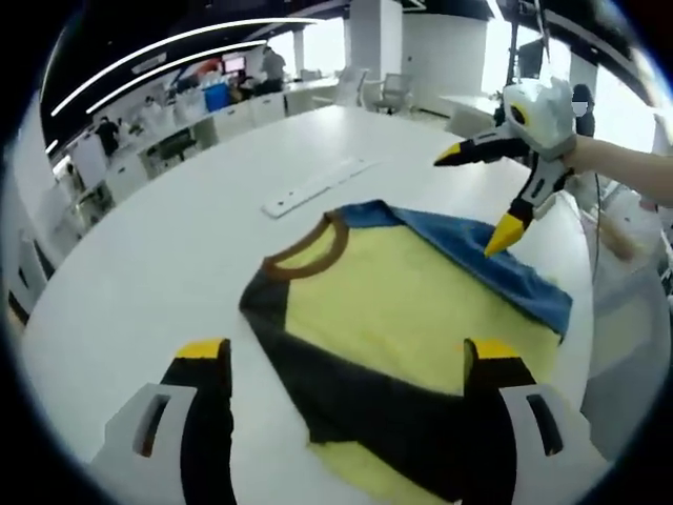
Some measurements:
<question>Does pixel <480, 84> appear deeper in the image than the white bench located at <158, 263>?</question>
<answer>Yes</answer>
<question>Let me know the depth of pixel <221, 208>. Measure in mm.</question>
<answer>Roughly 389 mm</answer>
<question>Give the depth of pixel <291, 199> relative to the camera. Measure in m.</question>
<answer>Roughly 0.397 m</answer>
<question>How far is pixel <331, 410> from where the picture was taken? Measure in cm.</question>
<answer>Roughly 15.8 cm</answer>
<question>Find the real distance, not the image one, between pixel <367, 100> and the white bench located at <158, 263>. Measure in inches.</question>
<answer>Roughly 142.8 in</answer>
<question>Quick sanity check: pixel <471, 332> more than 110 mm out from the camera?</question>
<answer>Yes</answer>
